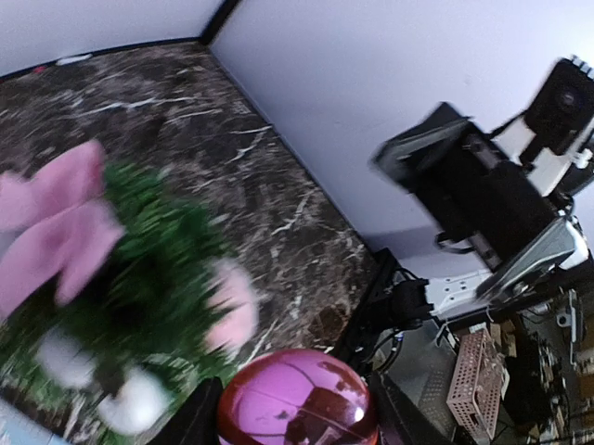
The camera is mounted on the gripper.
Roughly how far is the point at (21,264) from the point at (165,247) in the actual scene? Tell me briefly.
Looks like 7.3 centimetres.
Roughly how far is the point at (142,322) from the point at (103,107) in the actual scene? Tell me briefly.
Looks like 46.5 centimetres.
Roughly how far is the point at (426,282) from the point at (109,136) in the actual scene? Tell me briefly.
Looks like 58.3 centimetres.
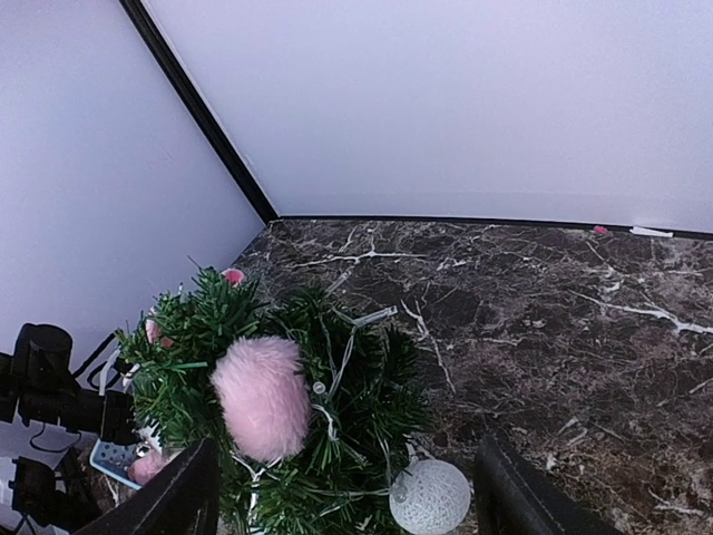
Roughly how far is the point at (132,239) from the point at (218,222) in the actual scene? Tell me briefly.
Looks like 21.9 centimetres.
Roughly how far is the point at (89,308) from the point at (289,68) in the actual scene? Tell me briefly.
Looks like 58.7 centimetres.
Roughly how far is the point at (349,358) from the point at (222,268) in the actual scene? Tell me briefly.
Looks like 73.3 centimetres.
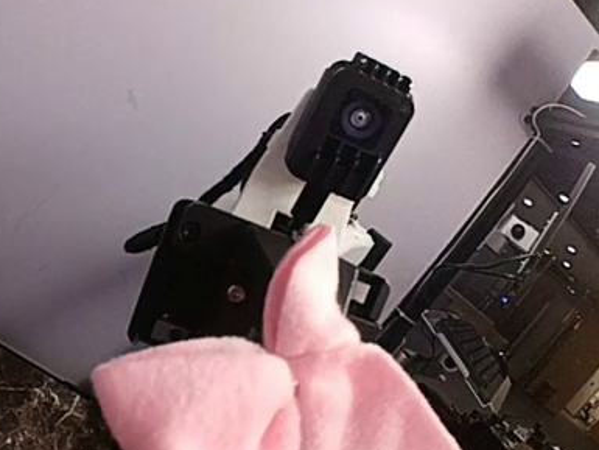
Roughly how far is the point at (400,438) from the point at (70,158) in the actual scene? Tell me briefly.
Looks like 66.6 centimetres.
Roughly how far is the point at (417,139) from the point at (349,30) in the actual scene? Tell me briefly.
Looks like 18.2 centimetres.
Roughly how far is the point at (241,355) from the point at (78,92) in the actual scene? Tell me briefly.
Looks like 65.8 centimetres.
